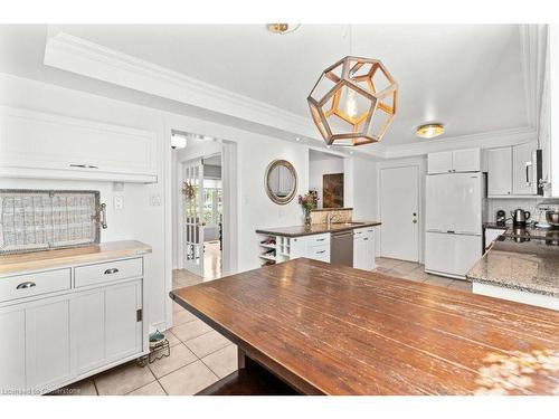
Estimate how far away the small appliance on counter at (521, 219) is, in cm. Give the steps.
Endpoints: (520, 208), (520, 227)
Real size ~ 29.8 cm
Apparent size = 227 - 208 = 19 px
Focal length ~ 260 px
Distance = focal length * real size / apparent size = 260 * 29.8 / 19 = 407.8 cm
